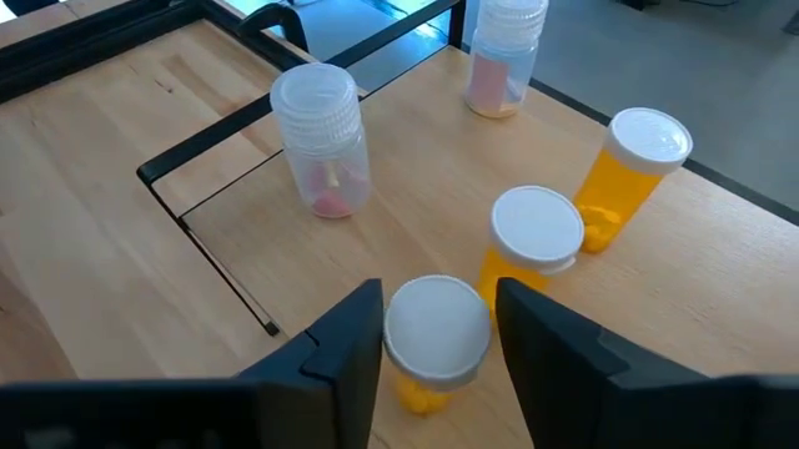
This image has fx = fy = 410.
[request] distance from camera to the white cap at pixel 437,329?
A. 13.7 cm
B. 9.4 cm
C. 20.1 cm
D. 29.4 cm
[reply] B
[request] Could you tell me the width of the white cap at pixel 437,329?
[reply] 2.4 cm
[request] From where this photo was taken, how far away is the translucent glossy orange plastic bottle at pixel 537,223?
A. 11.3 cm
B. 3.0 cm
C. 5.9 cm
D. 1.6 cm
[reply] A
